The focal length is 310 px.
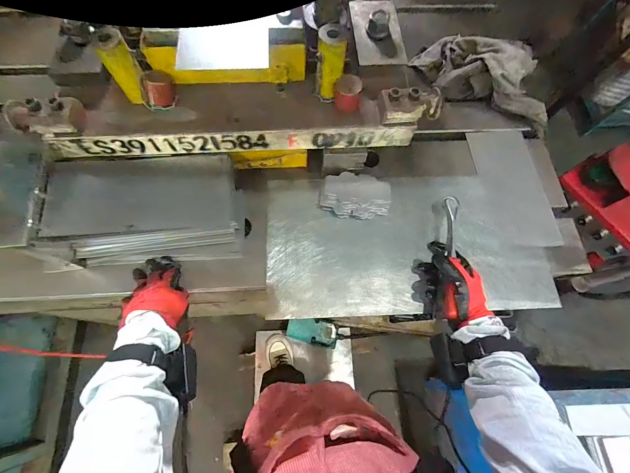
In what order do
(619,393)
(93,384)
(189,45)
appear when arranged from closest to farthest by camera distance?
(93,384) → (189,45) → (619,393)

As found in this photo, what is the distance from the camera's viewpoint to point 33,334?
1193 mm

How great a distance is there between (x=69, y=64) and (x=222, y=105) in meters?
0.24

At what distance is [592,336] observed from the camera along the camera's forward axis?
58.29 inches

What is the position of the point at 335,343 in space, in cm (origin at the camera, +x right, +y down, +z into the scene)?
(8.4, 43.9, 125.4)

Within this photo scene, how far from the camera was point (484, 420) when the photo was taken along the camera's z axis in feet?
1.18

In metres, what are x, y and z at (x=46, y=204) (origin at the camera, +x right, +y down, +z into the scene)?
(-0.385, -0.046, 0.439)

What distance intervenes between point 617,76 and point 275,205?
2184mm

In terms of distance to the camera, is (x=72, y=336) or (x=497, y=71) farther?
(x=72, y=336)

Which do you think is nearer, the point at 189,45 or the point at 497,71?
the point at 189,45

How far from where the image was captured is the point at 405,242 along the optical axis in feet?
1.82

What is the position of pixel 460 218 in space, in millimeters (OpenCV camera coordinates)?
(273, -33, 576)

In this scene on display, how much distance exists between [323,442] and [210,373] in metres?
1.25

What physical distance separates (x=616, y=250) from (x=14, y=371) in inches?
82.58

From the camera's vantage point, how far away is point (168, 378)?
0.36 metres

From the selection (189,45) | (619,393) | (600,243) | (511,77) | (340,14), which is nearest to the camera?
(189,45)

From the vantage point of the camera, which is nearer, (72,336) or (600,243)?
(600,243)

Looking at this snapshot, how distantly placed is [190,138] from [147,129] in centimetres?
7.5

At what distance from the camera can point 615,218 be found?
85.8 cm

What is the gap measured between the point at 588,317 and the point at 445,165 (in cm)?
144.7

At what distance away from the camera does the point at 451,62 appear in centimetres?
68.2

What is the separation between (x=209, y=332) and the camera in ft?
5.08

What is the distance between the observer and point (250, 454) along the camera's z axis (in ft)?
1.63
